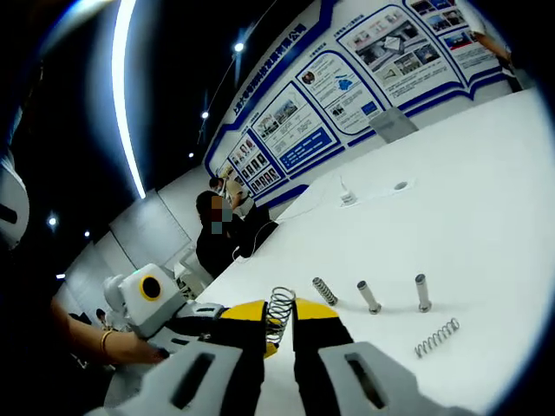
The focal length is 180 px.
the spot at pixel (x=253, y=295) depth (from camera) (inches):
16.8
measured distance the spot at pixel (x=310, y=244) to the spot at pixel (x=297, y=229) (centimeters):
17.0
